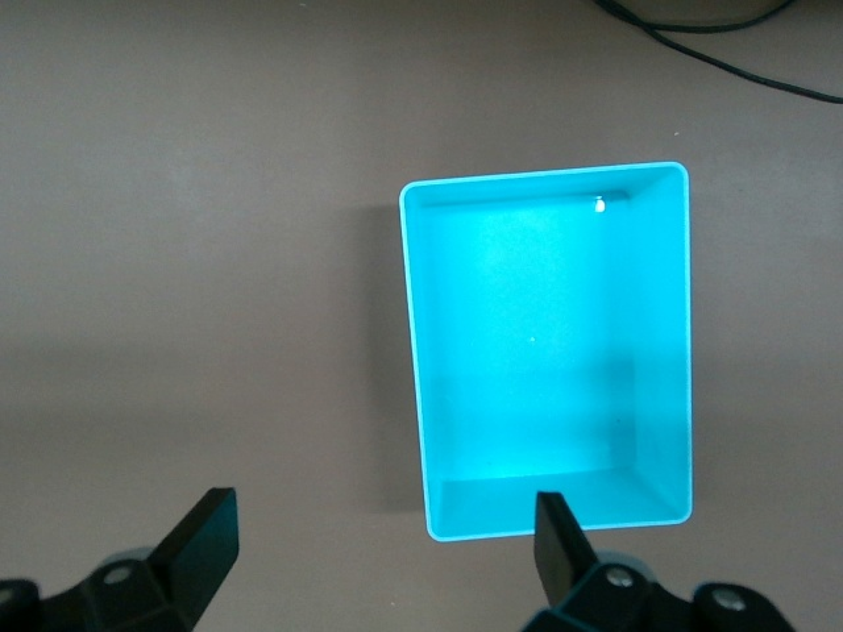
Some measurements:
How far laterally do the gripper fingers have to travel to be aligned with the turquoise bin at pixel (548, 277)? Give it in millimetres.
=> About 142 mm to the right, I think.
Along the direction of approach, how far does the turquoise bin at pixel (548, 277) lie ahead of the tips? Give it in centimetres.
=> 36.8 cm more.
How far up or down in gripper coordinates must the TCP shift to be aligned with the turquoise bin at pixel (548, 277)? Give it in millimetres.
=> It's 60 mm up in the gripper's frame.
